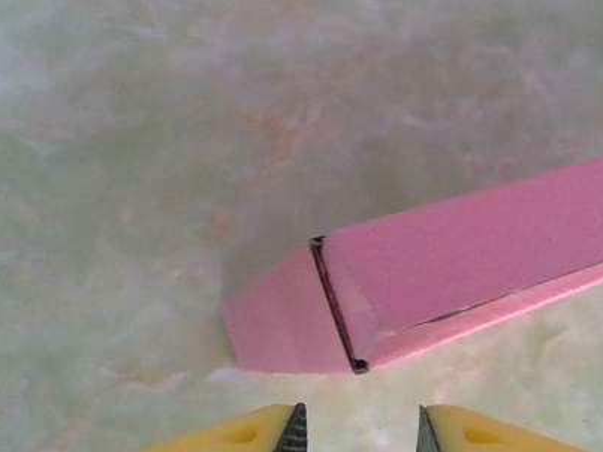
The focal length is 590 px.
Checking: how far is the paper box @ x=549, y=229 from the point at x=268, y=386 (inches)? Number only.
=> 5.6
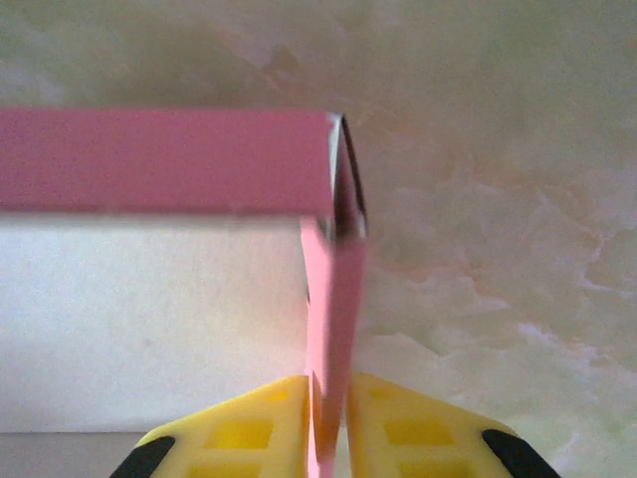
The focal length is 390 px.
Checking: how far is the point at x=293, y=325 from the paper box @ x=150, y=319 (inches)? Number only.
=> 1.8
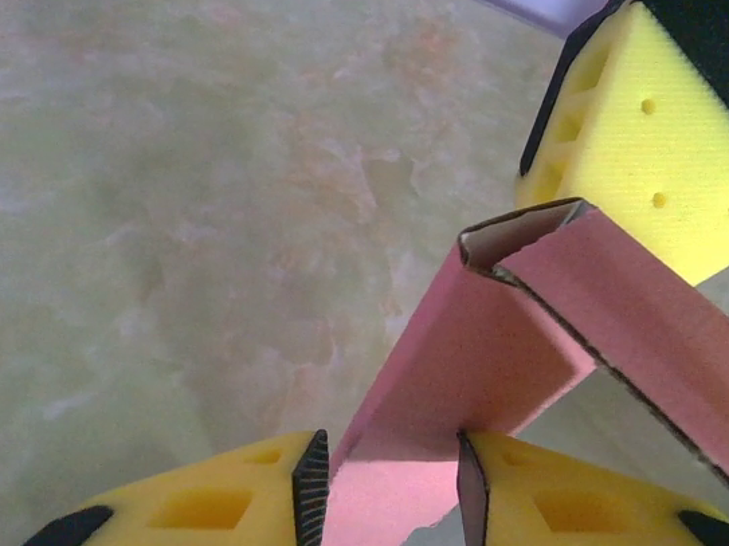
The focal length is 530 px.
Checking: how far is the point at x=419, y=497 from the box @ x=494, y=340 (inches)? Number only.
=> 1.9
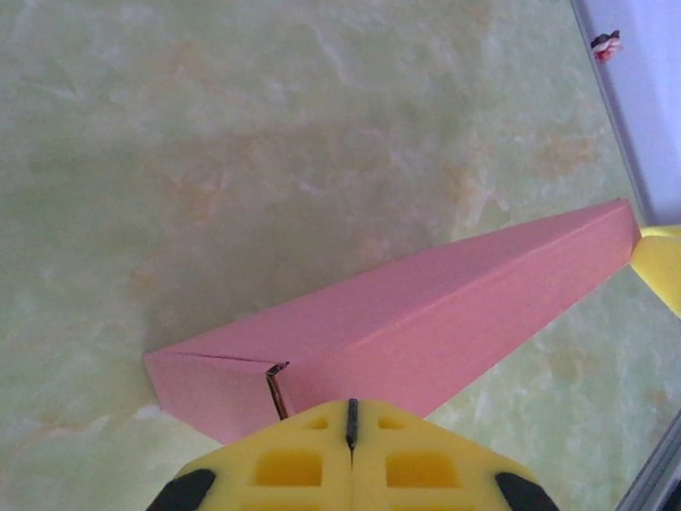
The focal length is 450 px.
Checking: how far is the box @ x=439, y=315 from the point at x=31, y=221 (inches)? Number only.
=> 6.7
